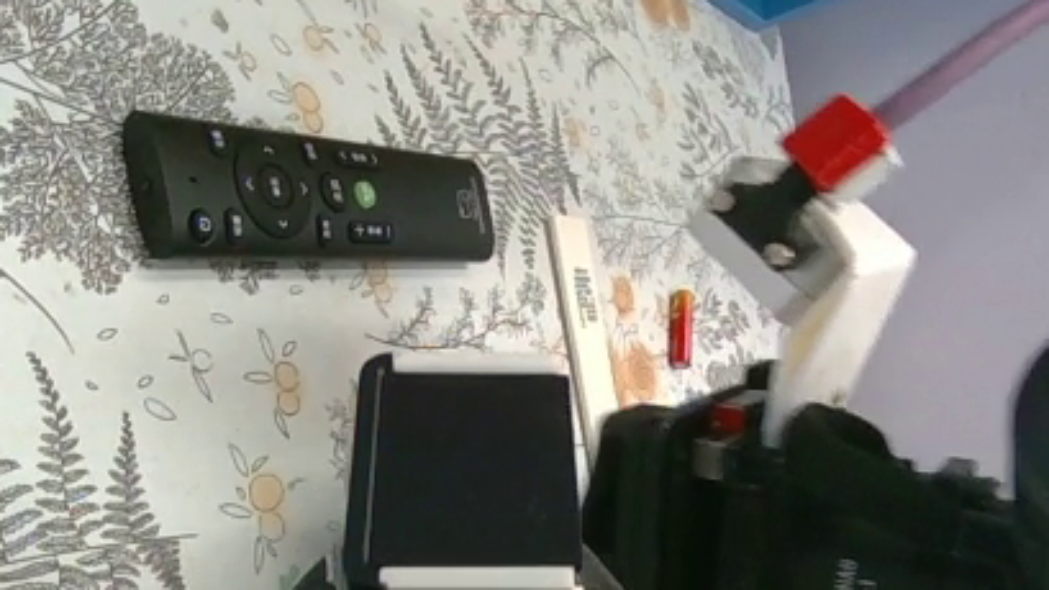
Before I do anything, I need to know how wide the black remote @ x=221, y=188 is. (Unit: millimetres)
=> Roughly 37 mm.
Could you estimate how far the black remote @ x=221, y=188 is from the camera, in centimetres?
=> Roughly 27.4 cm from the viewpoint.
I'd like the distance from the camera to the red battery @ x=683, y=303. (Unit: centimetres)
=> It's about 53.2 cm away.
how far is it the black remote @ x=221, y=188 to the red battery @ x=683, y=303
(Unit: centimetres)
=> Close to 31.4 cm.
